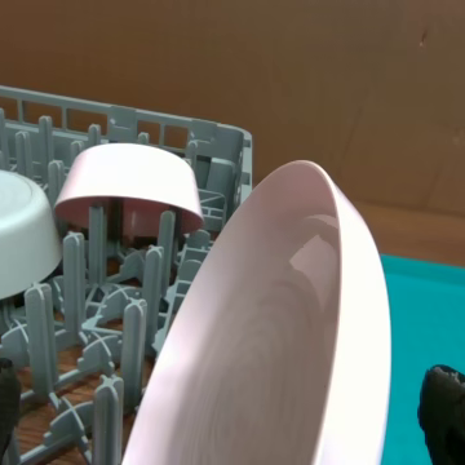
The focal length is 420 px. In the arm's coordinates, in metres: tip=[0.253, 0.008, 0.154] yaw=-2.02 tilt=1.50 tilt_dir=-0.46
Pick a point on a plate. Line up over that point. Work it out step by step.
Plate: pixel (286, 322)
Going straight down, the gripper lands: below the picture
Error right in the picture ~ 0.030 m
Error up in the picture ~ 0.057 m
Picture right, in the arm's axes = (cos(yaw), sin(yaw)) = (cos(-2.02), sin(-2.02)) = (-0.434, -0.901)
Picture up, in the arm's axes = (-sin(yaw), cos(yaw)) = (0.901, -0.434)
Move = error right * picture right + error up * picture up = 0.030 * (-0.434, -0.901) + 0.057 * (0.901, -0.434) = (0.038, -0.052) m
New position = tip + move = (0.253, 0.008) + (0.038, -0.052) = (0.291, -0.044) m
Length of the move = sqrt(0.038**2 + (-0.052)**2) = 0.064 m
Already lined up (within 0.02 m)? 0.064 >= 0.02, so no
